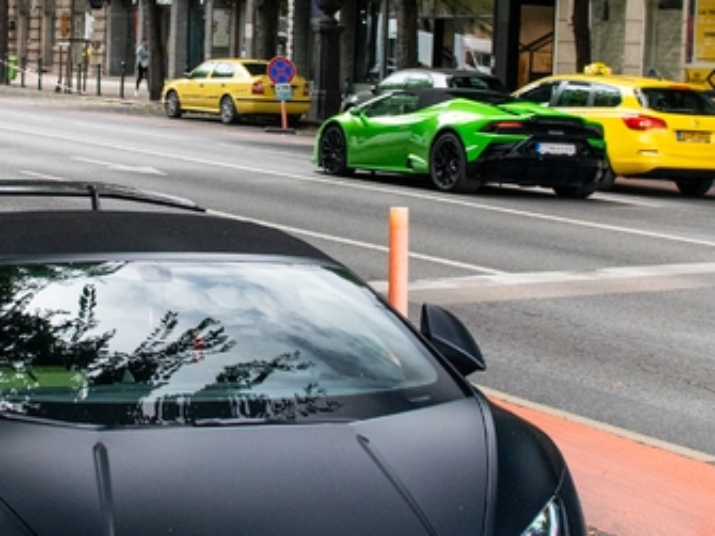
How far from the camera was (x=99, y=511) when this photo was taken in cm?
406

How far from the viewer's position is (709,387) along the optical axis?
10007mm

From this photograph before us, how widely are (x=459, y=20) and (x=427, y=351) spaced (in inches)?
1692

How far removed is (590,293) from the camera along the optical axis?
13765 mm

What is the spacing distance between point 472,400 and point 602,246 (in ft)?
40.6

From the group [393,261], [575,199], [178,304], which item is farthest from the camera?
[575,199]

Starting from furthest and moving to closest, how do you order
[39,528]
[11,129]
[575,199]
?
[11,129] > [575,199] > [39,528]

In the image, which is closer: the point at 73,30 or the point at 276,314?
the point at 276,314

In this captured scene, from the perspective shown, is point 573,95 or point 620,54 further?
point 620,54

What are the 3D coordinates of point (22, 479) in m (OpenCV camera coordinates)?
(-0.76, 0.48, 4.17)

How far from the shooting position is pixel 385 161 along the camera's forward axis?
78.6ft

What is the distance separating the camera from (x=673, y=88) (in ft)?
82.4

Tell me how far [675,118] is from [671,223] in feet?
16.3

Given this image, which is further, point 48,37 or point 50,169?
point 48,37

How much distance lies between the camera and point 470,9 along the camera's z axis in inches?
1850

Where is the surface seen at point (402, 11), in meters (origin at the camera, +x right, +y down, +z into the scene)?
(0.91, -5.22, 37.58)

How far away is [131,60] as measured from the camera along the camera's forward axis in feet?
221

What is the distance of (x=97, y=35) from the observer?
67187 millimetres

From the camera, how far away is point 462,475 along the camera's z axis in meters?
4.40

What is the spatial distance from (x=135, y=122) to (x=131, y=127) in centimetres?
246

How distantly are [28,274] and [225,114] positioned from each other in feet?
123

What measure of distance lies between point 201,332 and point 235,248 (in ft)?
1.59

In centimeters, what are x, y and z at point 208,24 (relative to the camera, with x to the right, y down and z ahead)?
(-492, -802, 6056)
